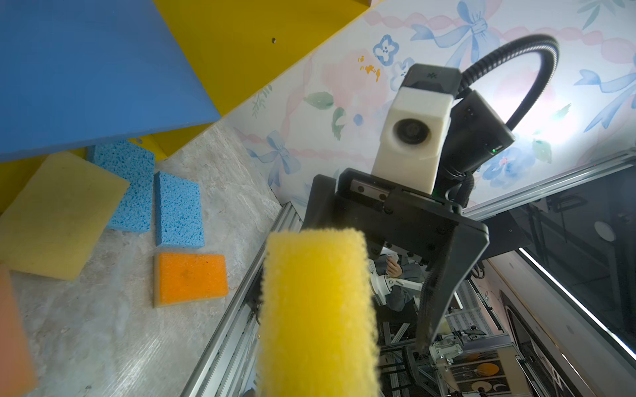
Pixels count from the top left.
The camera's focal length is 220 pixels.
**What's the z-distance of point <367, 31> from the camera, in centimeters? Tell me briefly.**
Along the camera's viewing axis, point <367, 31> is 55.9 centimeters out.

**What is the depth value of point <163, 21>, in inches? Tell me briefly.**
The range from the camera to point <163, 21> is 12.2 inches.

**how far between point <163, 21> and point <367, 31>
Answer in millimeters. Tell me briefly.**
In the real scene, point <163, 21> and point <367, 31> are separated by 457 millimeters, point to point.

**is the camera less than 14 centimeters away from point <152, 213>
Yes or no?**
No.

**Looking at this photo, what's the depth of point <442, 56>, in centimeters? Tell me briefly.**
The distance from the camera to point <442, 56> is 55.5 centimeters.

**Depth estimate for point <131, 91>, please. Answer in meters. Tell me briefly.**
Along the camera's viewing axis, point <131, 91> is 0.227 meters out.

